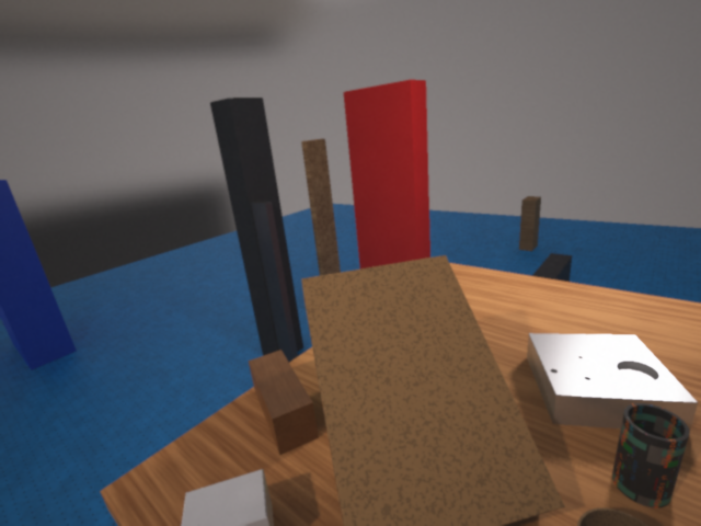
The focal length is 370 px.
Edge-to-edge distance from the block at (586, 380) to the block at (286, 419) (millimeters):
243 mm
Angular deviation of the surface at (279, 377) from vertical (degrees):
90 degrees
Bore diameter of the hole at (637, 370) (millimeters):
36 mm
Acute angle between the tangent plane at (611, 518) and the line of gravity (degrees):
2 degrees
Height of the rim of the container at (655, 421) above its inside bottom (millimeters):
66 mm
